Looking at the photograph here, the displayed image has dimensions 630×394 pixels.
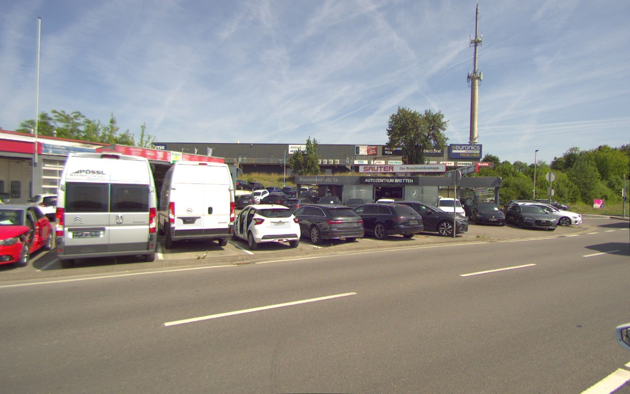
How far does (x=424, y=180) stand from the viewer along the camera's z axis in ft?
89.1

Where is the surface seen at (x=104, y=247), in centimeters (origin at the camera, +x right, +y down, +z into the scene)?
(-500, 109, 759)

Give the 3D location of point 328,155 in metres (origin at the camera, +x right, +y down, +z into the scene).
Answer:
(2.65, -9.82, 75.26)

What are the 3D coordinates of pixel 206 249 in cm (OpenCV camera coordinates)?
(-344, 150, 999)

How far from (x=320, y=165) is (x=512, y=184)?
39.1 m

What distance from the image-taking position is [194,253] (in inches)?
337

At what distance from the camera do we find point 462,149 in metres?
72.9

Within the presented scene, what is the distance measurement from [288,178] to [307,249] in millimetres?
57128

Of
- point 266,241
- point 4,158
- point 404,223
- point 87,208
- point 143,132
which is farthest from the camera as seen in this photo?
point 143,132

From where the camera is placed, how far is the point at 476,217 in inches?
859

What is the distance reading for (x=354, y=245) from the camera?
10.8 m

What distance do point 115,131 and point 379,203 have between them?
41543mm

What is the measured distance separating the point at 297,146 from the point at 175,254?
2229 inches

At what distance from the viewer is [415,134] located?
52447mm

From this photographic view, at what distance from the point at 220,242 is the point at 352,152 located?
6545cm

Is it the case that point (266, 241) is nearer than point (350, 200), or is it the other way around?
point (266, 241)

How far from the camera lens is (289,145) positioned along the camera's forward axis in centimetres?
7589

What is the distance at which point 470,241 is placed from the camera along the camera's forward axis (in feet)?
42.2

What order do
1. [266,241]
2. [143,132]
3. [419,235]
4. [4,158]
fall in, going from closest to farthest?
[266,241] → [419,235] → [4,158] → [143,132]

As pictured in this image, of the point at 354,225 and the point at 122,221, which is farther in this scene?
the point at 354,225

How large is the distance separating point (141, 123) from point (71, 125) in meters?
8.60

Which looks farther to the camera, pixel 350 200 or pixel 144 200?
pixel 350 200

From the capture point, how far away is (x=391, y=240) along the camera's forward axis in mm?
12041
